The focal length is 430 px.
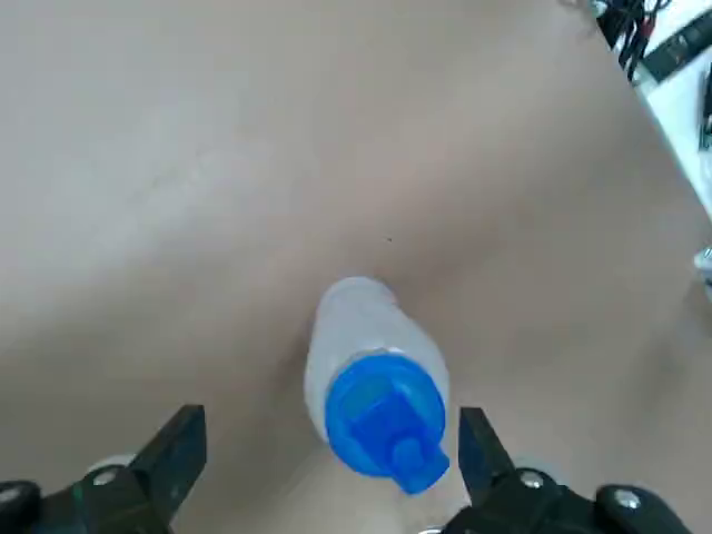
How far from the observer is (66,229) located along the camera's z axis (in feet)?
1.439

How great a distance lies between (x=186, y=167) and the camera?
1.437ft

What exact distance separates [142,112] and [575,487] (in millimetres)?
619

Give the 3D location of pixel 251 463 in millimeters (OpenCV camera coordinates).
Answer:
(-116, 209, 471)

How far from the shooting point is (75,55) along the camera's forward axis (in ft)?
1.390

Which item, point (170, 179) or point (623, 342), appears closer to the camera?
point (170, 179)

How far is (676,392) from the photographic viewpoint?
47.9 cm

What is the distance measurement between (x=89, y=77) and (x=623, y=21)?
1.796 ft

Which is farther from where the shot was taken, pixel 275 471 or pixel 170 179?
pixel 275 471

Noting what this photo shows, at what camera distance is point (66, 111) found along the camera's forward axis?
42.8 cm

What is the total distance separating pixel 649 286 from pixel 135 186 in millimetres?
556

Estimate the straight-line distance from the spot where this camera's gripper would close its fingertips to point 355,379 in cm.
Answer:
7.6

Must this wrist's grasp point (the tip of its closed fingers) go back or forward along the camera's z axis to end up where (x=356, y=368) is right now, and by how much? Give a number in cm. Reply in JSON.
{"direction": "forward", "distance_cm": 8.1}

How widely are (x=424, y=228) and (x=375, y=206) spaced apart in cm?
5.6

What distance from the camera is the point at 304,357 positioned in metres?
0.461

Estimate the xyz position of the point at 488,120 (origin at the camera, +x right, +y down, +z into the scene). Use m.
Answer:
(0.136, -0.158, 0.445)

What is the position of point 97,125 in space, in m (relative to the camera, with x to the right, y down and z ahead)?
(-0.262, -0.149, 0.431)

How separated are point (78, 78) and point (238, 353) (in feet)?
1.048

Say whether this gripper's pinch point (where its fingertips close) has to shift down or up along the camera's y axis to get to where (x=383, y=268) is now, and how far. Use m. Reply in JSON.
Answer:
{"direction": "up", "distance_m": 0.055}

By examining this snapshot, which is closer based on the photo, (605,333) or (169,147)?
(169,147)

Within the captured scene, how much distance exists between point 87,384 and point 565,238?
533 mm

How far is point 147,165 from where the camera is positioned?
1.431ft

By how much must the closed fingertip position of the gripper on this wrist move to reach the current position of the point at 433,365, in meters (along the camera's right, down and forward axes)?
(0.054, 0.005, 0.104)

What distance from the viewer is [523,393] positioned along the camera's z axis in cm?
47.4

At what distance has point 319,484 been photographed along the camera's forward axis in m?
0.476
